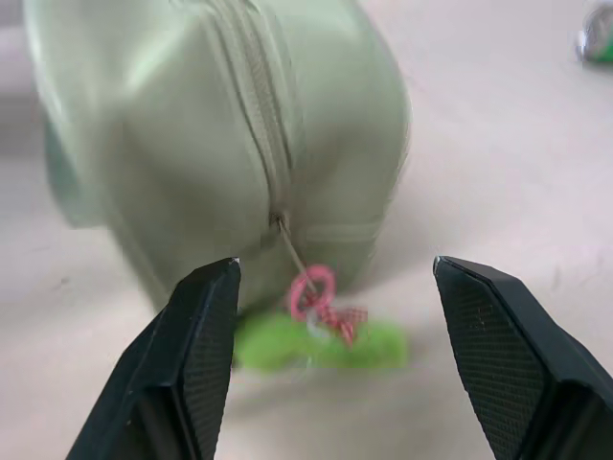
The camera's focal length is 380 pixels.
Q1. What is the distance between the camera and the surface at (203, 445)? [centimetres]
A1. roughly 6.7 cm

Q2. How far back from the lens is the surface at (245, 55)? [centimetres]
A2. roughly 10.0 cm

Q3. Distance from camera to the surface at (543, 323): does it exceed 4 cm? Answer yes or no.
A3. yes

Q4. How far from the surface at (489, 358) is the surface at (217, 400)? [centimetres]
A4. roughly 5.5 cm

